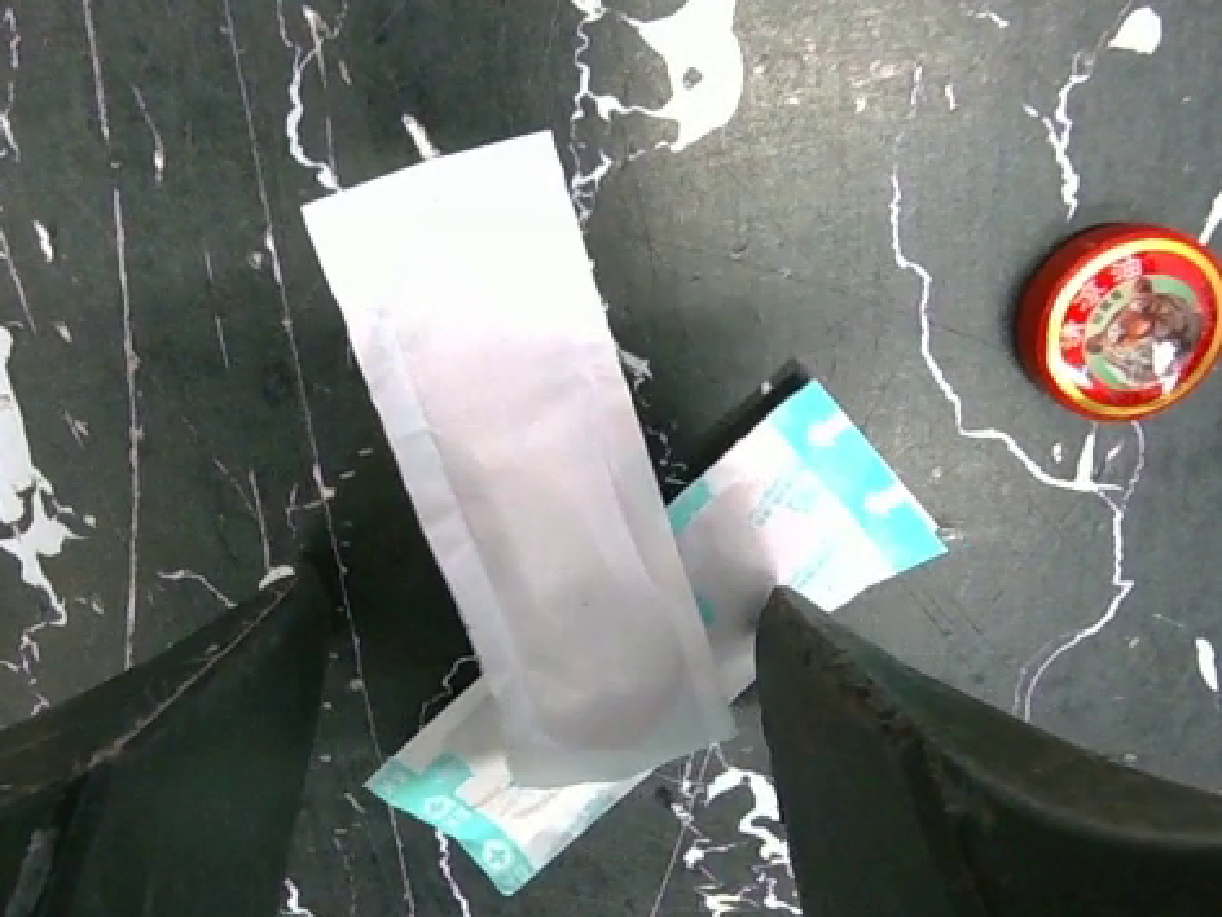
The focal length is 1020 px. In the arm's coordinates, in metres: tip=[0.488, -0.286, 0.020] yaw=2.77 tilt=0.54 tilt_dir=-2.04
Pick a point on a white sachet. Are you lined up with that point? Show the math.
White sachet: pixel (506, 493)
Spot straight below the gripper: (538, 602)
Offset right in the picture ≈ -0.005 m
Offset up in the picture ≈ 0.022 m
Picture right, in the arm's axes = (cos(yaw), sin(yaw)) = (cos(2.77), sin(2.77)) = (-0.932, 0.363)
Picture up, in the arm's axes = (-sin(yaw), cos(yaw)) = (-0.363, -0.932)
Move = offset right · picture right + offset up · picture up = -0.005 · (-0.932, 0.363) + 0.022 · (-0.363, -0.932) = (-0.003, -0.022) m
Target = tip + move = (0.488, -0.286) + (-0.003, -0.022) = (0.485, -0.308) m
Distance to move = √((-0.003)² + (-0.022)²) = 0.022 m
Lined up (within 0.02 m)? 0.022 ≥ 0.02, so no
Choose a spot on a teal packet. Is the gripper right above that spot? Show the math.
Teal packet: pixel (816, 506)
Spot straight below the gripper: (538, 602)
Offset right in the picture ≈ 0.039 m
Offset up in the picture ≈ 0.014 m
Picture right, in the arm's axes = (cos(yaw), sin(yaw)) = (cos(2.77), sin(2.77)) = (-0.932, 0.363)
Picture up, in the arm's axes = (-sin(yaw), cos(yaw)) = (-0.363, -0.932)
Move = offset right · picture right + offset up · picture up = 0.039 · (-0.932, 0.363) + 0.014 · (-0.363, -0.932) = (-0.041, 0.001) m
Target = tip + move = (0.488, -0.286) + (-0.041, 0.001) = (0.447, -0.285) m
Distance to move = √((-0.041)² + 0.001²) = 0.041 m
Lined up (within 0.02 m)? 0.041 ≥ 0.02, so no
